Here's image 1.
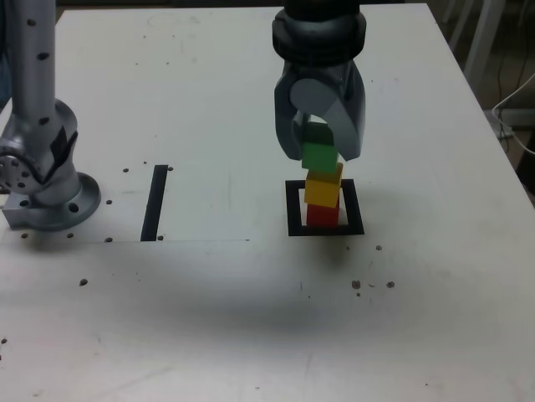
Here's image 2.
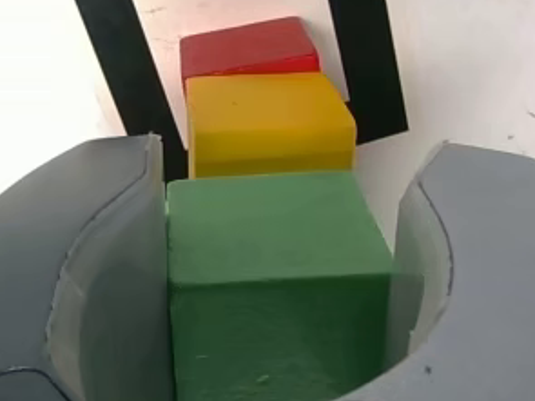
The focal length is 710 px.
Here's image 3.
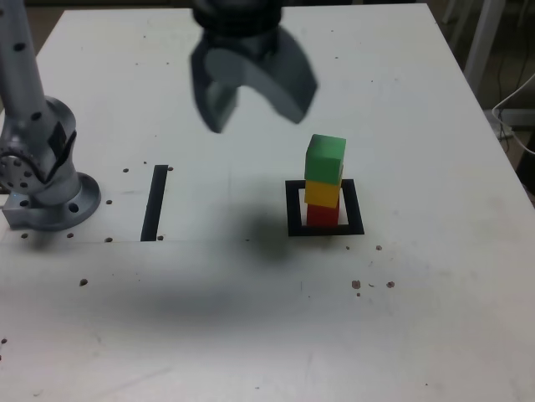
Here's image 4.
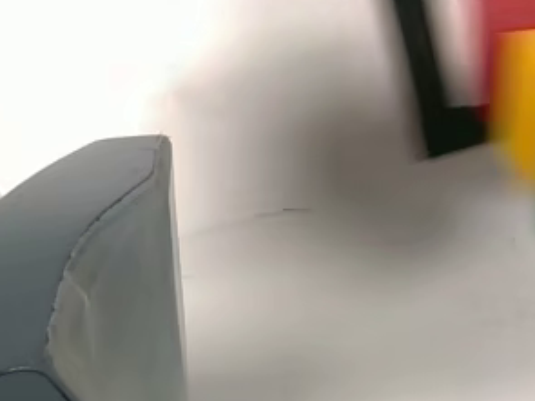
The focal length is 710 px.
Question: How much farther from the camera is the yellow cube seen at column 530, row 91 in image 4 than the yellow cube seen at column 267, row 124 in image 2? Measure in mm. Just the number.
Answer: 39

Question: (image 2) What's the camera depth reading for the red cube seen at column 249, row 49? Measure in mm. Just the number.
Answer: 219

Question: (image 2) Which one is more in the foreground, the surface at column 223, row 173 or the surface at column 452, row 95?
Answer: surface at column 223, row 173

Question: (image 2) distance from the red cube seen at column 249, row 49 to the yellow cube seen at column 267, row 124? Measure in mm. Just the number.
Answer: 53

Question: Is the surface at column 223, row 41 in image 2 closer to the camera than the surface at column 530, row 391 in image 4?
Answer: Yes.

